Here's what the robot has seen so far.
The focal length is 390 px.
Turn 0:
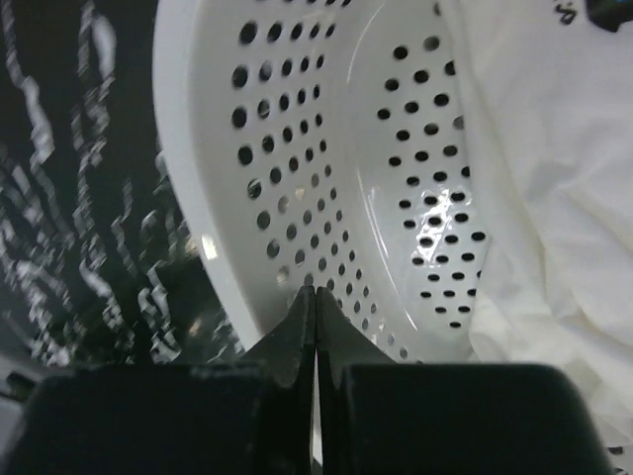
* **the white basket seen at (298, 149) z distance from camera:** 15 centimeters
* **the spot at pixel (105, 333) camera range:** 34 centimeters
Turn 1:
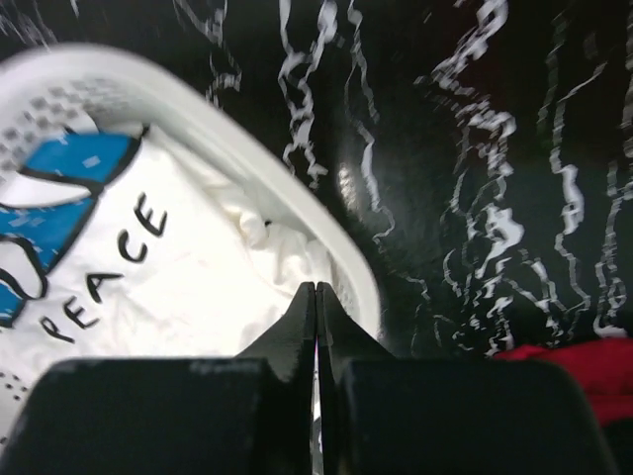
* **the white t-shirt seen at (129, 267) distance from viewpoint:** 27 centimeters
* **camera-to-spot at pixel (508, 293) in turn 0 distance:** 20 centimeters
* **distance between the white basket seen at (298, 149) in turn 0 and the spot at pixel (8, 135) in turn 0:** 22 centimeters
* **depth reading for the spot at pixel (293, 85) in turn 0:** 14 centimeters
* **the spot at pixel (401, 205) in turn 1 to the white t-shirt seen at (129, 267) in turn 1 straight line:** 20 centimeters
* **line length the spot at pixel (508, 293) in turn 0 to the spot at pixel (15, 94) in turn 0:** 30 centimeters
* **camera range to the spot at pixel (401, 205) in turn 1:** 29 centimeters
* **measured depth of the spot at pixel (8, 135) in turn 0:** 25 centimeters
